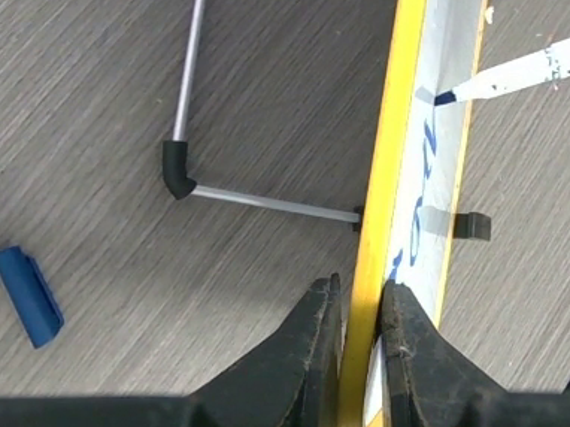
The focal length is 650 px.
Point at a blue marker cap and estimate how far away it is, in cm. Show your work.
Location: (27, 294)
Endpoints: (6, 247), (52, 339)
Span in pixels = √((52 - 6)² + (339 - 247)²) = 103 px
Real span ≈ 4.2 cm
Distance from the camera = focal length · real span / span in pixels = 650 · 4.2 / 103 = 26.5 cm
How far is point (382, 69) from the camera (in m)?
0.34
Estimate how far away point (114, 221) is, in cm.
28.2
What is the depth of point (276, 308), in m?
0.32
